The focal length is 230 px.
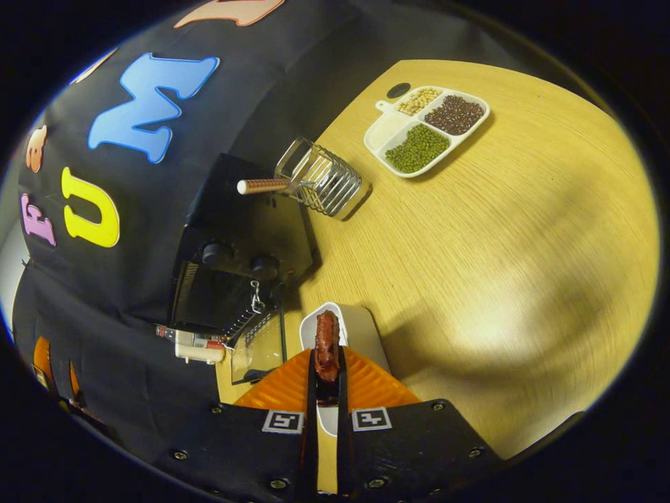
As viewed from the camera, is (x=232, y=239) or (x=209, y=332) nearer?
(x=232, y=239)

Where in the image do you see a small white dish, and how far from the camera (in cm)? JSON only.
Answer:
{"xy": [356, 328], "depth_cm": 18.3}

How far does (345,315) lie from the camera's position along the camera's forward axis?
0.608ft

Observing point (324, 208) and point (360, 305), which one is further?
point (324, 208)

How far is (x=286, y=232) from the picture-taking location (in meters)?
0.300

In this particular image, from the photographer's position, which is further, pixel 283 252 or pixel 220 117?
pixel 220 117

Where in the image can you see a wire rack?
(324, 183)

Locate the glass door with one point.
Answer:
(256, 348)

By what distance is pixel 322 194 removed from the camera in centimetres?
29.0

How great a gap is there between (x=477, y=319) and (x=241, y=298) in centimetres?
32.9

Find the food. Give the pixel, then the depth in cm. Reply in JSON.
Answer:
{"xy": [326, 343], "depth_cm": 10.5}

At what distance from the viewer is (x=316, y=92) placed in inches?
14.61

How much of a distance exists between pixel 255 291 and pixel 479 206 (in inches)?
12.16

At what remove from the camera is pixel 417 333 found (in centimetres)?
17.4

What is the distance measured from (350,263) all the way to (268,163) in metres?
0.381

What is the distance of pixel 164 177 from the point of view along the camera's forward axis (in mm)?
430

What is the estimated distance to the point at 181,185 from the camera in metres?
0.463

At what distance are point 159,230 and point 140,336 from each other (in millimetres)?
538

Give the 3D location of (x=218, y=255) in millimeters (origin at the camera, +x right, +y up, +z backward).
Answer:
(-131, -4, -228)

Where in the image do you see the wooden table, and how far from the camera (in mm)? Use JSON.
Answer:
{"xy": [503, 266], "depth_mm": 134}

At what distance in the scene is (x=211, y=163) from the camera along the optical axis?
448 mm

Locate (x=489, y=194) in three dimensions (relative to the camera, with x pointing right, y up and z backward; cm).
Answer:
(13.4, 5.6, -15.3)

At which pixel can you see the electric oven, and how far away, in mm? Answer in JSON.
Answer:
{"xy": [238, 258], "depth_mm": 247}
